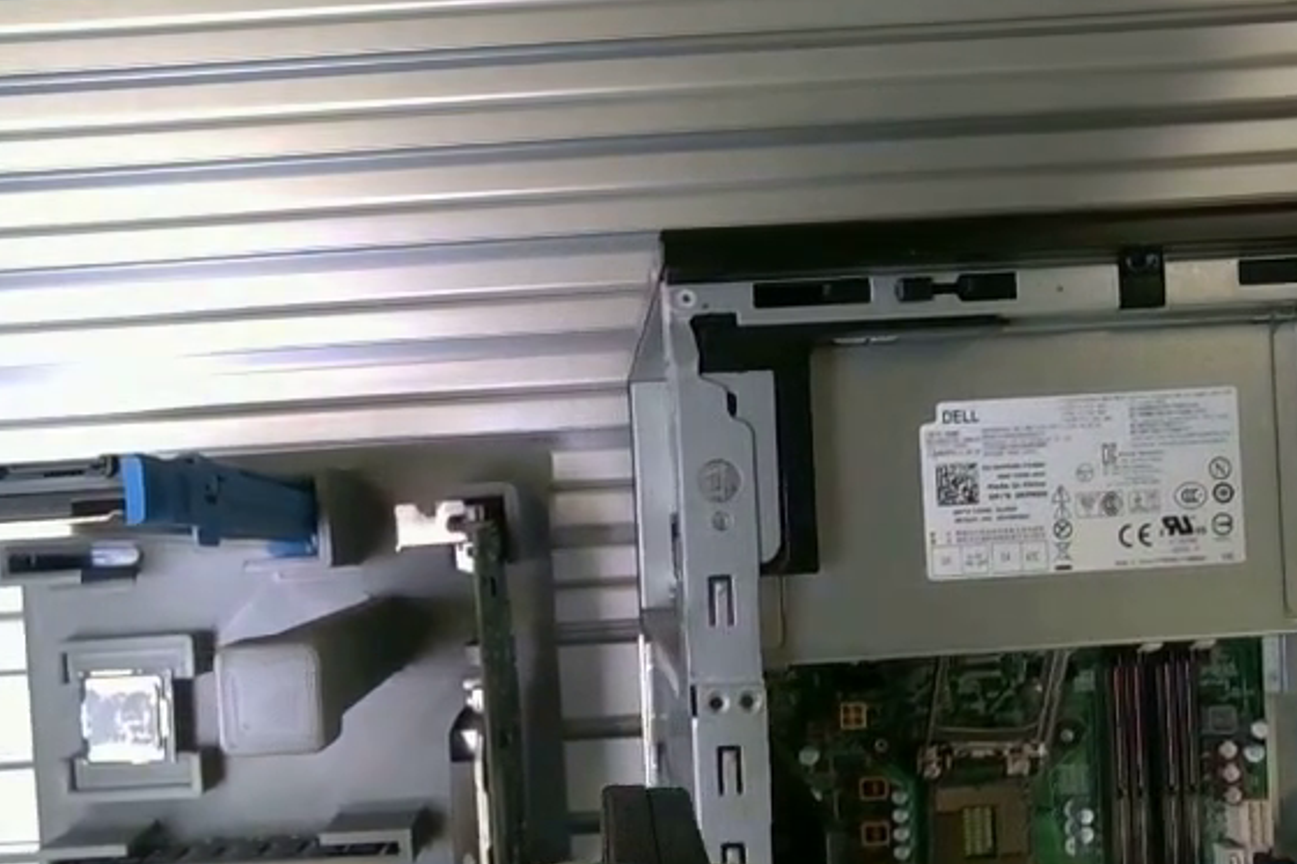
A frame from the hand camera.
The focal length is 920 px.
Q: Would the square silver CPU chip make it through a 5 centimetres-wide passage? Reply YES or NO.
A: YES.
